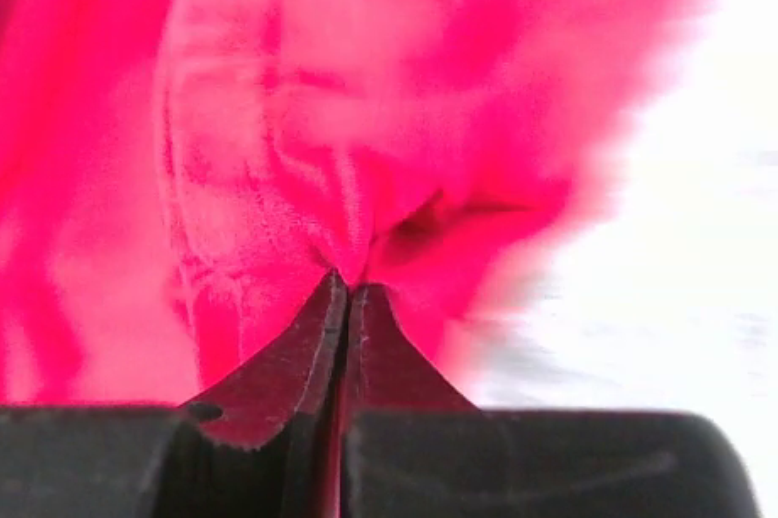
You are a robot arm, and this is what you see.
The gap from the gripper tips to the fabric at pixel (164, 63) is around 9 centimetres.
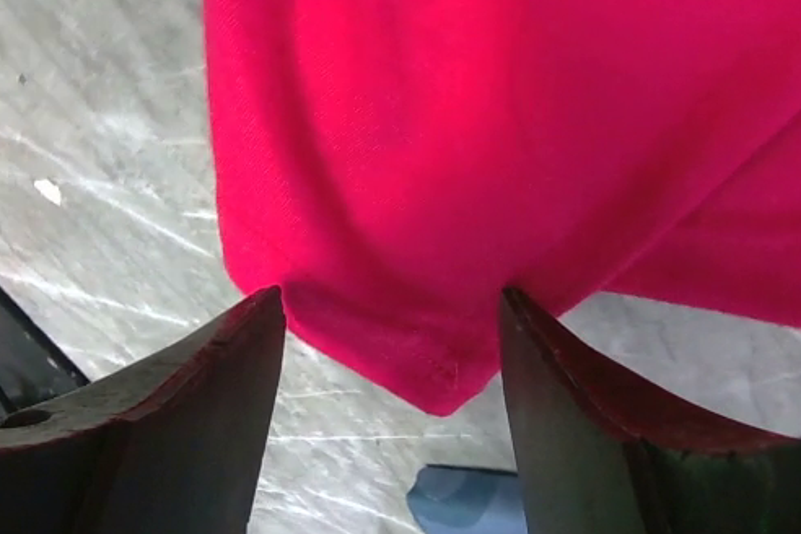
The gap from the gripper tips to the fabric at pixel (559, 67) is around 7 centimetres.
